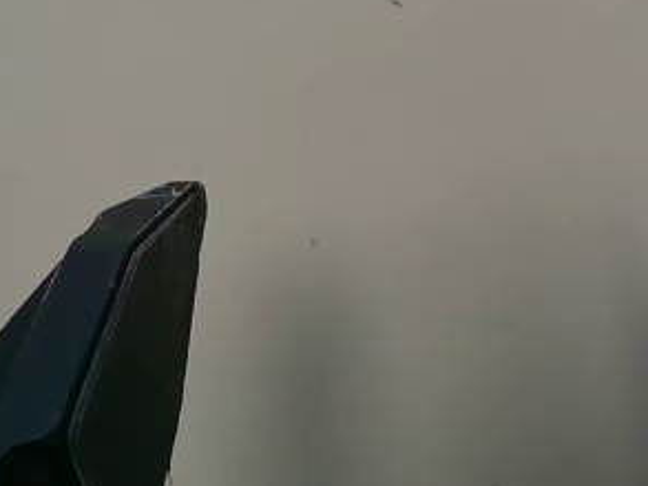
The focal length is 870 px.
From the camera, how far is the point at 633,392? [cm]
19.0 cm
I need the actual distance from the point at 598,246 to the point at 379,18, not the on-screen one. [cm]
7.1 cm
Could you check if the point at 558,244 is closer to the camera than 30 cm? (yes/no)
yes
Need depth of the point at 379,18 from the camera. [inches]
7.6 in
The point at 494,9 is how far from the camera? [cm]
19.5 cm
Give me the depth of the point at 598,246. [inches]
7.6 in
